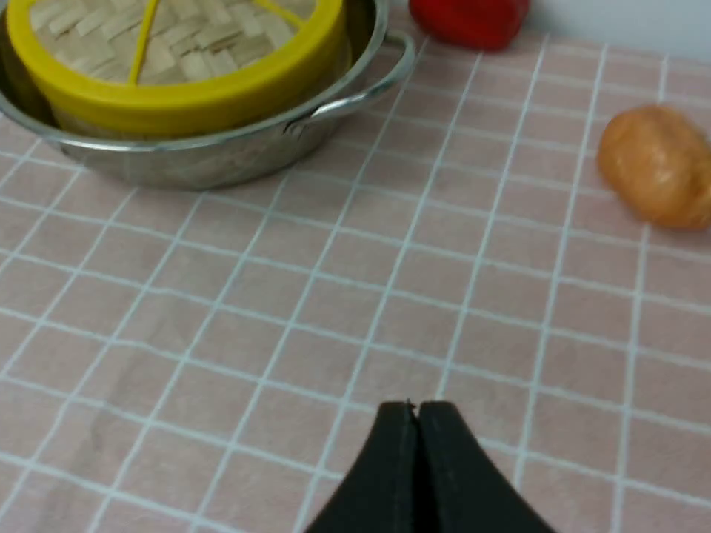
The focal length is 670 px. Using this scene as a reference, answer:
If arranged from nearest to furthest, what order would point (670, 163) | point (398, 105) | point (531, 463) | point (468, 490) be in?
point (468, 490) < point (531, 463) < point (670, 163) < point (398, 105)

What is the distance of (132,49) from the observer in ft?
1.390

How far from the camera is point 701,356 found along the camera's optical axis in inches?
14.33

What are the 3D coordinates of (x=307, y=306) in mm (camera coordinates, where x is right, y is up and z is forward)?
(-29, -24, 406)

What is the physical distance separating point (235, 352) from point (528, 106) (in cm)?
28.7

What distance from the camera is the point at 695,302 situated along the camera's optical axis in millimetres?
386

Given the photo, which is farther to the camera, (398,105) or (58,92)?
(398,105)

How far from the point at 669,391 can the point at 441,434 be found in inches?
11.80

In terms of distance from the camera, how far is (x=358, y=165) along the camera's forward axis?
0.477 metres

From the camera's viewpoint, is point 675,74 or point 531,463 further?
point 675,74

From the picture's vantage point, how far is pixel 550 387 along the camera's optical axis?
36.0 centimetres

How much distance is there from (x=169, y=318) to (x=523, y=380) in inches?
8.27

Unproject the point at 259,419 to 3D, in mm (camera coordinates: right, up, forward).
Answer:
(-51, -82, 363)

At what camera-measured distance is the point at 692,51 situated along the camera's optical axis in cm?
53.3

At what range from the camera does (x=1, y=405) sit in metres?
0.381

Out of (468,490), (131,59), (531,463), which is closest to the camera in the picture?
(468,490)

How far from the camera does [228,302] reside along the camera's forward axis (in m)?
0.413

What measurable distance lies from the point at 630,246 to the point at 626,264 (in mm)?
15

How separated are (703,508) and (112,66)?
0.409 metres

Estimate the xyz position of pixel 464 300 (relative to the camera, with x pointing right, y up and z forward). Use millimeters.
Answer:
(66, -21, 400)

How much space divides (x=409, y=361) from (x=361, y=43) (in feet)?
0.753

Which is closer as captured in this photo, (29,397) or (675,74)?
(29,397)

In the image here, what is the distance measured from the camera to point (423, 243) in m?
0.430
